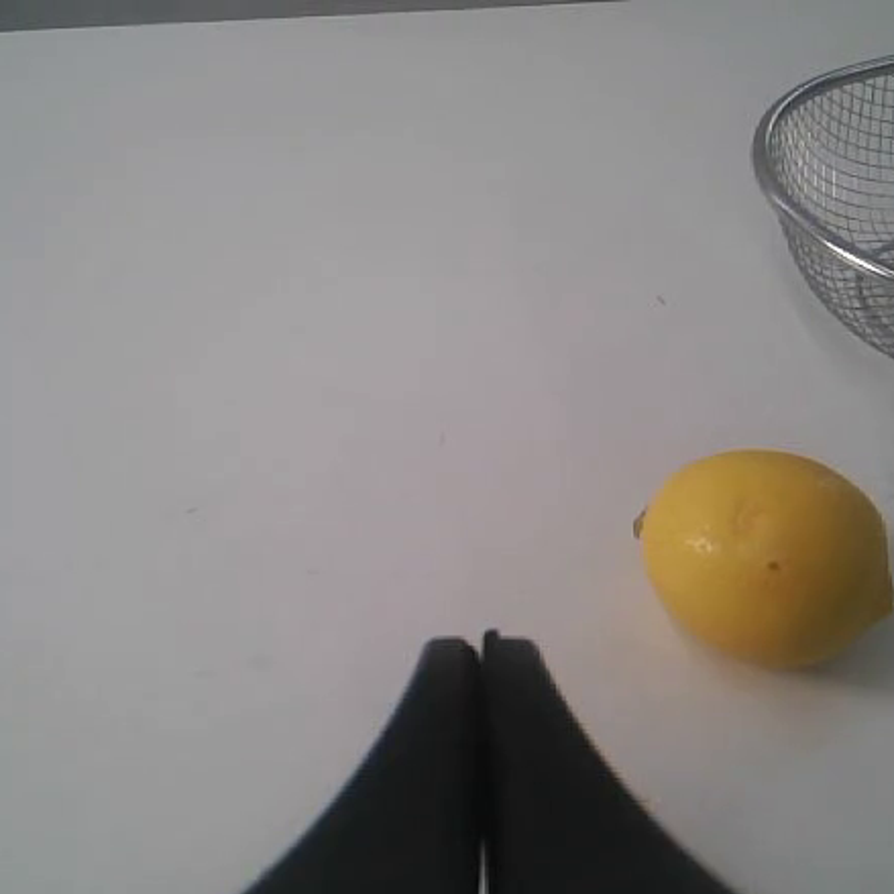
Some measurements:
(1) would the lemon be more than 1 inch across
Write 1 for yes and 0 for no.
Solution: 1
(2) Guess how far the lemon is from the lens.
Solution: Roughly 9.3 inches from the viewpoint.
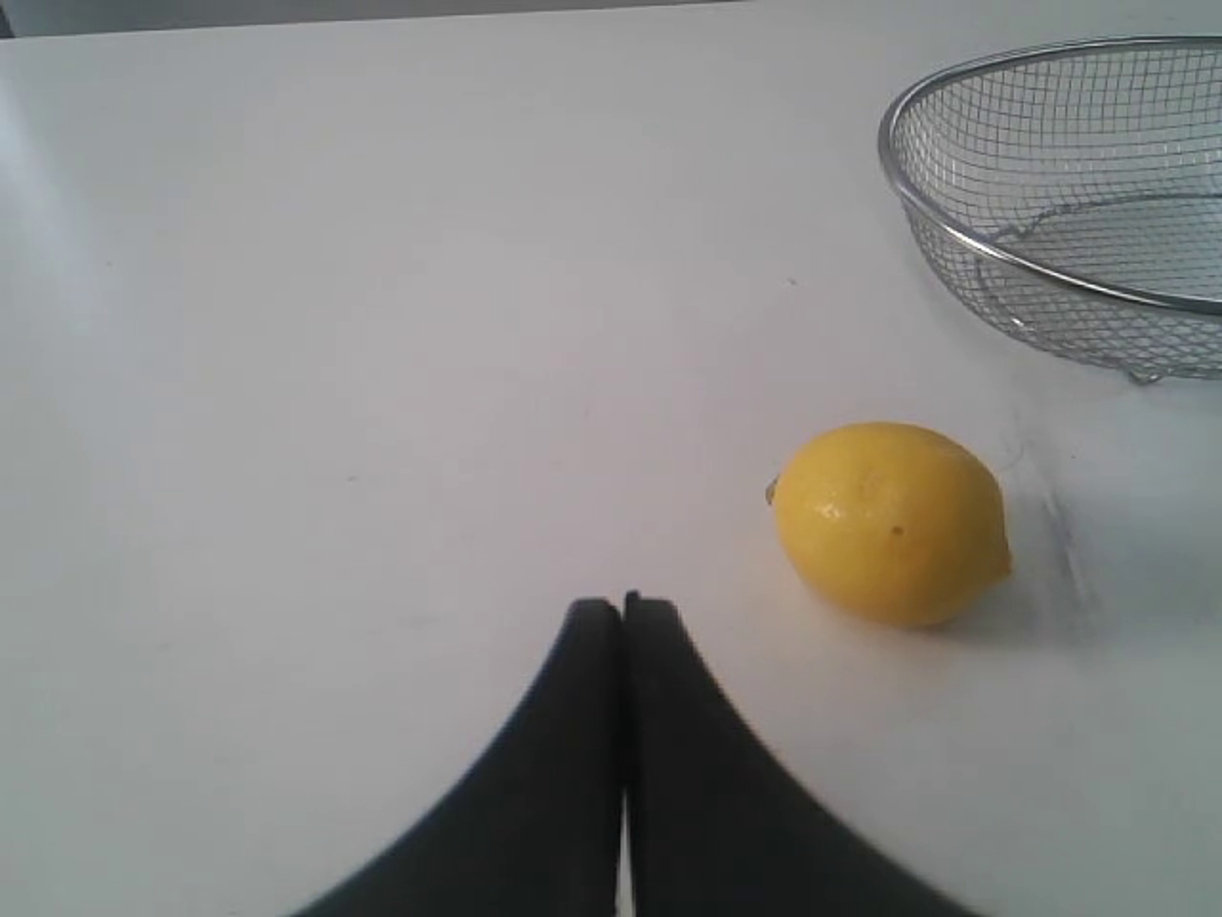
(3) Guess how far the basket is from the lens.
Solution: Roughly 17.4 inches from the viewpoint.
